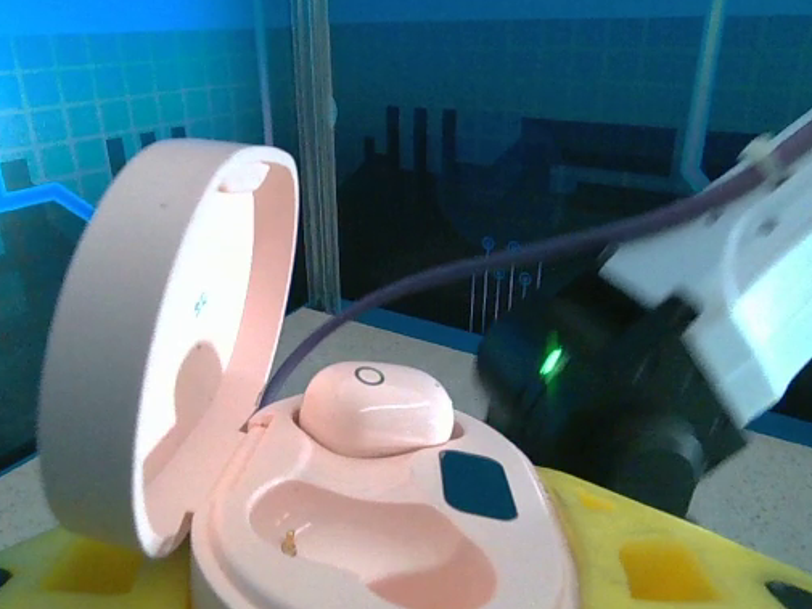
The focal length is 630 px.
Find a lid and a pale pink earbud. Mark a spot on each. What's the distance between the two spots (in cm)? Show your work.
Lid: pixel (193, 368), depth ~ 7.9 cm
Pale pink earbud: pixel (365, 408), depth ~ 7.8 cm
Difference in the image plane ~ 2.2 cm
Depth difference = 7.9 - 7.8 = 0.1 cm
Distance = sqrt(difference in the image plane**2 + depth difference**2) = sqrt(2.2**2 + 0.1**2) = 2.2 cm
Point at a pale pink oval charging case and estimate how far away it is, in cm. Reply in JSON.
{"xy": [426, 555], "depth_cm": 6.2}
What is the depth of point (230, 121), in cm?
80.3
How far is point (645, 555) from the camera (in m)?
0.07
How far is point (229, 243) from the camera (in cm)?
7.9
